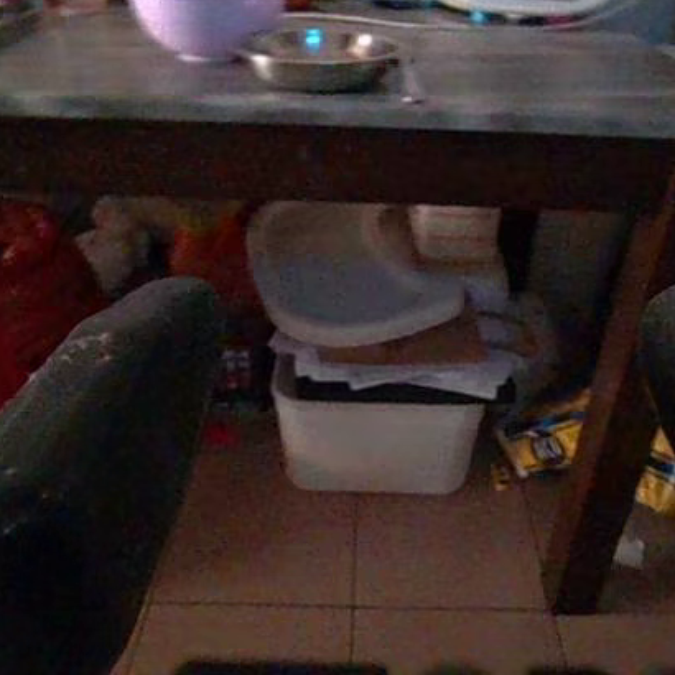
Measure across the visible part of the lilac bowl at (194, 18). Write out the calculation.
Physical size ≈ 12.0 cm
Edge pixels: (135, 18), (279, 18)
Size in pixels = 279 − 135 = 144 px
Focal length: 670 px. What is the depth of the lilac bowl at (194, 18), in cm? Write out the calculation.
Distance = focal length × physical size / size in pixels = 670 × 12.0 / 144 = 55.8 cm
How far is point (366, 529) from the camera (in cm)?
102.5
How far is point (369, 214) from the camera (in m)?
1.201
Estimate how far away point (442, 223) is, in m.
1.096
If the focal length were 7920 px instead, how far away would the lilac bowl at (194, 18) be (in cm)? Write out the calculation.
Distance = focal length × physical size / size in pixels = 7920 × 12.0 / 144 = 660.0 cm
